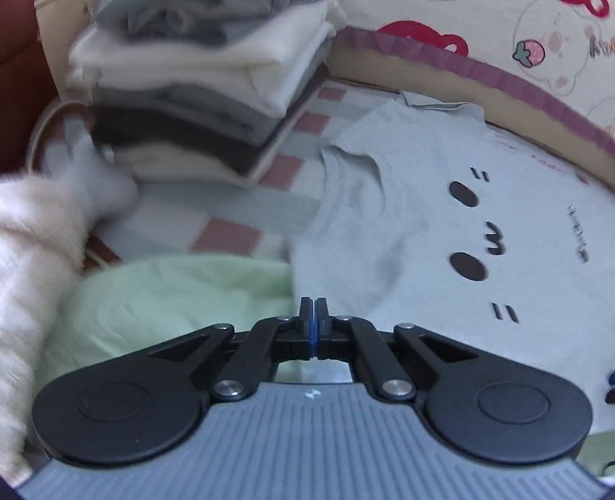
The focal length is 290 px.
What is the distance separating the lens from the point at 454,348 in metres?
0.080

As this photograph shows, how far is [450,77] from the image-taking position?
0.461m

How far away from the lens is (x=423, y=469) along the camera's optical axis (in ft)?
0.123

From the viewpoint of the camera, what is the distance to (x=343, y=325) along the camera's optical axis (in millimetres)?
108

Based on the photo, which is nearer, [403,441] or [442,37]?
[403,441]

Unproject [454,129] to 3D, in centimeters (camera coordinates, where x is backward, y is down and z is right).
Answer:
(-38.4, -18.7, 22.7)

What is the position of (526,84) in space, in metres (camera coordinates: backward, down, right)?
(-0.382, -0.330, 0.434)

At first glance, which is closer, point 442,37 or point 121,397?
point 121,397

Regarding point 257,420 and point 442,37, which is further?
point 442,37

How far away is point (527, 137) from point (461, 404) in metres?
0.670

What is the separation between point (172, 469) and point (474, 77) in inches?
25.99

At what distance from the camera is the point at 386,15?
1.314ft

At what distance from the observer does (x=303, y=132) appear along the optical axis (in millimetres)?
349

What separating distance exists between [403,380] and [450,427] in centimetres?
2.0

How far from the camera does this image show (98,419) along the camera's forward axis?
1.63 inches

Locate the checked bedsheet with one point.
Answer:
[238,207]

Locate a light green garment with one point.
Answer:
(173, 303)

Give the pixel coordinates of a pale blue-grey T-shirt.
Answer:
(441, 238)

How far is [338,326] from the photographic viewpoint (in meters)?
0.110

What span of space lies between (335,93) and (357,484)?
1.518ft

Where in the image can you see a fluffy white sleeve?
[27,277]
